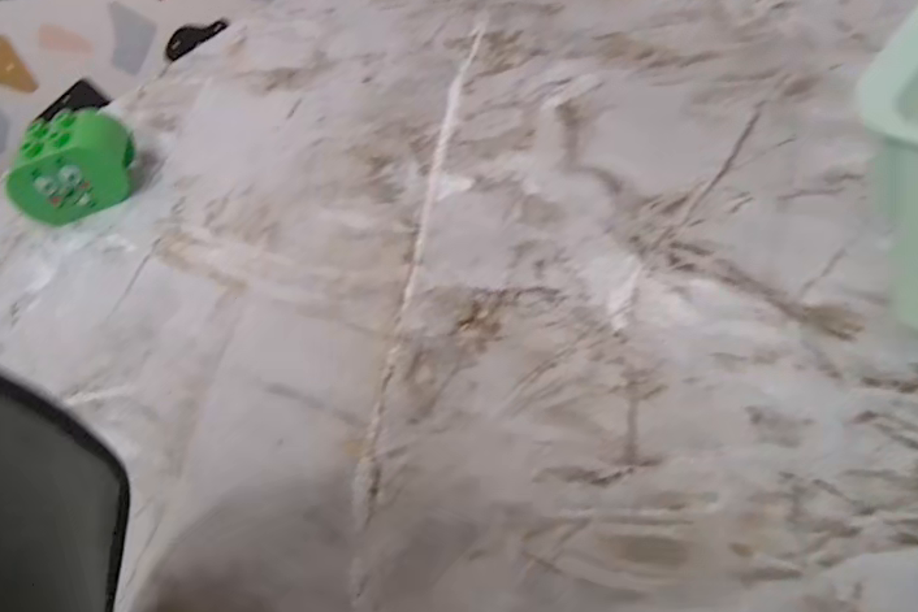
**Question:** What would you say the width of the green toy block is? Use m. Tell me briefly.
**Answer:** The physical width of the green toy block comes out to 0.068 m.

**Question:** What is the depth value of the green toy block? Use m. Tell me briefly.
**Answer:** In camera coordinates, the green toy block has a depth of 0.453 m.

